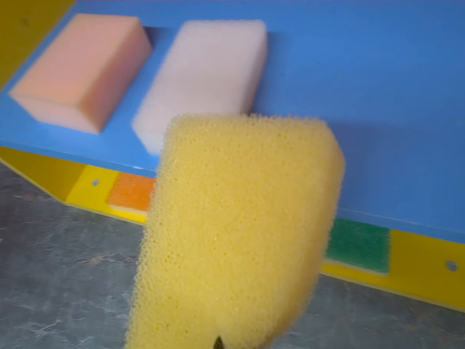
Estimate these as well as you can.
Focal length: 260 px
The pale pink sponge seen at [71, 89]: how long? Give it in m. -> Approximately 0.113 m.
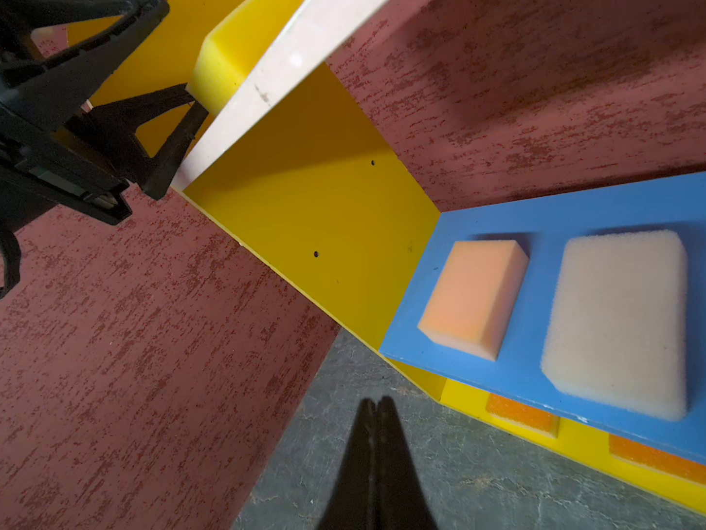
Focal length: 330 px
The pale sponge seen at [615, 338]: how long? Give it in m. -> Approximately 0.112 m.
